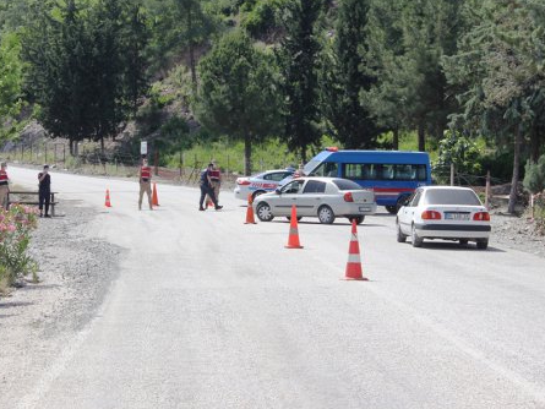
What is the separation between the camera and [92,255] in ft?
79.7

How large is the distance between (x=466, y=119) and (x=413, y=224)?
811 inches

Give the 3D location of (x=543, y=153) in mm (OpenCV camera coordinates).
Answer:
(13489, -2540, 52577)

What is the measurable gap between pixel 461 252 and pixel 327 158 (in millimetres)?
17969

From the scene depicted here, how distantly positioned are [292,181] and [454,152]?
67.6 ft

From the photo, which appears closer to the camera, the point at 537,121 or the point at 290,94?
the point at 537,121

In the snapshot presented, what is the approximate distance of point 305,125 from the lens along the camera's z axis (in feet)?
227

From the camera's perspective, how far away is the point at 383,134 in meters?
71.6

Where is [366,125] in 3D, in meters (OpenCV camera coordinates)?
(5.81, -4.87, 64.57)

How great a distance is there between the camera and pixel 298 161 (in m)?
71.8

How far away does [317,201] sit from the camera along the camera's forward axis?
3592 centimetres

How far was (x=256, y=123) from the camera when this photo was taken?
224 ft

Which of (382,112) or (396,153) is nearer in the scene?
(396,153)

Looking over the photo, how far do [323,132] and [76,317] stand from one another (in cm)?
5528

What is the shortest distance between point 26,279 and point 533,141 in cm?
3196

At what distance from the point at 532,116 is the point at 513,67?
4453 mm

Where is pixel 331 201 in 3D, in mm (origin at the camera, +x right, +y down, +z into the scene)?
(1999, -106, 35682)

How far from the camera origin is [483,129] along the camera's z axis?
45.7 meters

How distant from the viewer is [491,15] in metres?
43.6

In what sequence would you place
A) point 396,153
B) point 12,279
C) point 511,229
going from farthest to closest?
point 396,153
point 511,229
point 12,279

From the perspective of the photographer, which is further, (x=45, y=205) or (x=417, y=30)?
(x=417, y=30)

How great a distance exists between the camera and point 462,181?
55.4 metres

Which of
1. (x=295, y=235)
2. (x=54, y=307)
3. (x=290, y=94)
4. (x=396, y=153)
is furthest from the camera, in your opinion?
(x=290, y=94)
